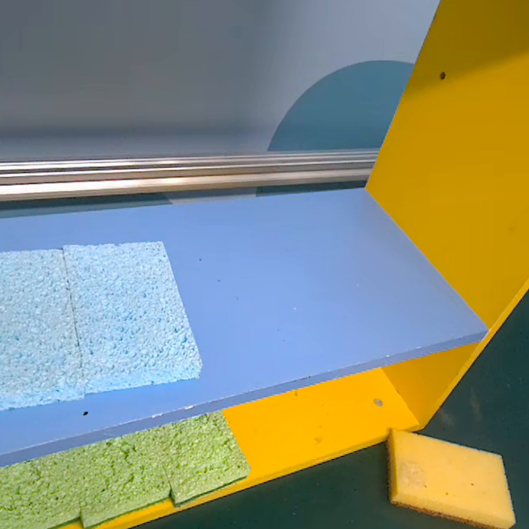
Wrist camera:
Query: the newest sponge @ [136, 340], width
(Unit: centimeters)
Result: 7.0
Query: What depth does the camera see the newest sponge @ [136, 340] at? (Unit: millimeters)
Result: 336
